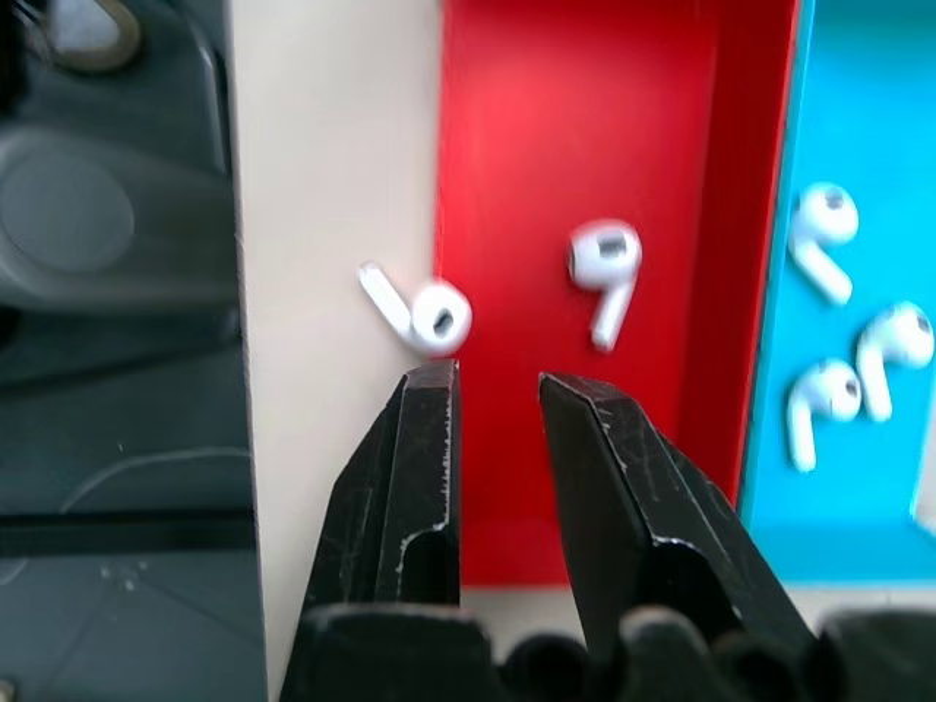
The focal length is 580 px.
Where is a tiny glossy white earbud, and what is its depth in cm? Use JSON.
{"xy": [433, 328], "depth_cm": 14.5}
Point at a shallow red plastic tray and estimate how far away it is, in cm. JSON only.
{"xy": [635, 110], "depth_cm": 15.0}
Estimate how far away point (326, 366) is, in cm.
15.5
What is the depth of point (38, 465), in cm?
79.3
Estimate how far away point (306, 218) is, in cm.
14.9
